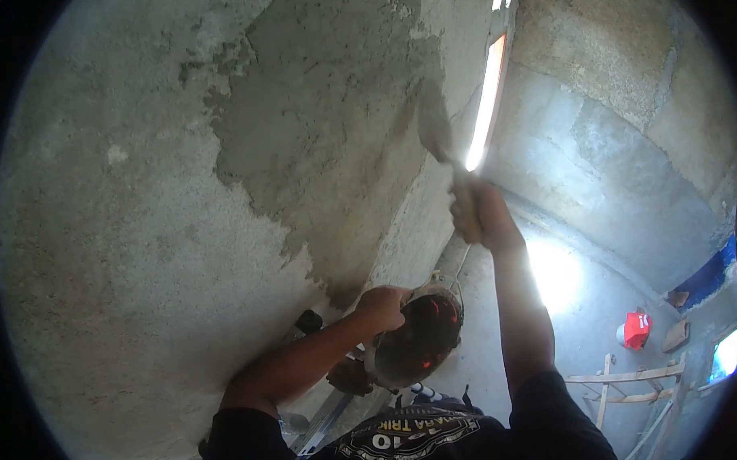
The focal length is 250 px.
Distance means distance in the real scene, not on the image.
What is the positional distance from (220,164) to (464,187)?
0.324m

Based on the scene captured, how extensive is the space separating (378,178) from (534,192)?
2543mm

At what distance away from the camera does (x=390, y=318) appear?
0.433m

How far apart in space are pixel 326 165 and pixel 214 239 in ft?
0.536

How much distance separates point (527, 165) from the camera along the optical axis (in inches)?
84.32

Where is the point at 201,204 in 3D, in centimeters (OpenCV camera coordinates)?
(-14.0, -2.2, 17.5)

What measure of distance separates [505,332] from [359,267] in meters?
0.358

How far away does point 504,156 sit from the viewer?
7.440 ft

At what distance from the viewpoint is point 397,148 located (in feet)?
1.491

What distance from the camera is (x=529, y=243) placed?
228.7 cm

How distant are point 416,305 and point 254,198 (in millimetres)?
585

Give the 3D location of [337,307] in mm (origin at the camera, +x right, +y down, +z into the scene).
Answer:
(-76, 191, 590)

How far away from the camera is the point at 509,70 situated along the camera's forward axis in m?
1.561

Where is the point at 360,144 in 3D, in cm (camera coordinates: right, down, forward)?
(-1.1, -12.2, 34.2)

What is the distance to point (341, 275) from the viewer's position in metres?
0.511

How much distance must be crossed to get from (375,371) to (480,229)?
385 mm

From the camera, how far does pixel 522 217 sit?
2391 mm

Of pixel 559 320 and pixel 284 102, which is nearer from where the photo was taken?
pixel 284 102

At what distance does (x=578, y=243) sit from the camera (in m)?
1.979
